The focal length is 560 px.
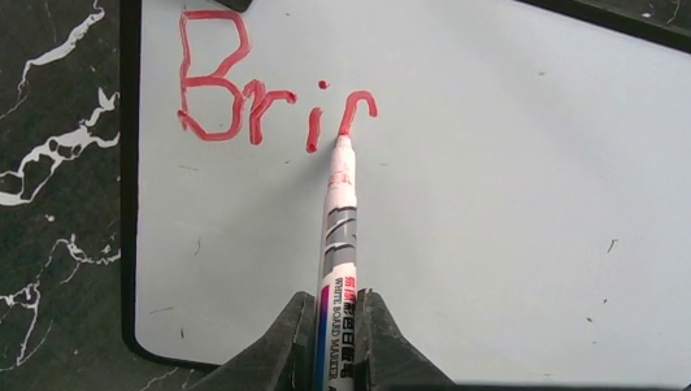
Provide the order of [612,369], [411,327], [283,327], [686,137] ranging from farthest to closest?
1. [612,369]
2. [411,327]
3. [686,137]
4. [283,327]

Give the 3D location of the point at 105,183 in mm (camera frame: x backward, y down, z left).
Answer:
(-306, -6, 128)

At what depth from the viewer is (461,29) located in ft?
0.56

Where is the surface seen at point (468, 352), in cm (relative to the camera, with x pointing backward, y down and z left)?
(-26.8, 7.7, -6.0)

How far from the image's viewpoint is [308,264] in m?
0.23

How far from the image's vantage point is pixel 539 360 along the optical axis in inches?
10.74

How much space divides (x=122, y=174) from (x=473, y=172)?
0.410ft

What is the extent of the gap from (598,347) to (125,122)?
23.3 cm

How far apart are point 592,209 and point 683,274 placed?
0.208 ft

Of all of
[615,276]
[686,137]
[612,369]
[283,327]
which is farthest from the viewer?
[612,369]

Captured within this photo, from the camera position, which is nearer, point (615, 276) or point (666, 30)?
point (666, 30)

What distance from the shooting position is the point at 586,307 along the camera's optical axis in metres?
0.25

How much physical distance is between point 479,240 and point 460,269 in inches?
0.67

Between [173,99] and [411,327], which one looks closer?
[173,99]

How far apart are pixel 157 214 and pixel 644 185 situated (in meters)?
0.18

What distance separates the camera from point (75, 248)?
0.30 meters

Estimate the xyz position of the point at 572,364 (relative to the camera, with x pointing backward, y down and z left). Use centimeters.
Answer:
(-27.5, 8.6, -11.5)

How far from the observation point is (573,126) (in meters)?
0.19

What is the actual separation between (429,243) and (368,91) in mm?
71

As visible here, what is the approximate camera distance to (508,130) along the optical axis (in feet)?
0.63

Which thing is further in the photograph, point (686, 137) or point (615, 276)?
point (615, 276)

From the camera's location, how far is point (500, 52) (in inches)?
6.89

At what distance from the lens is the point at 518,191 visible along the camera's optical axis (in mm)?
207
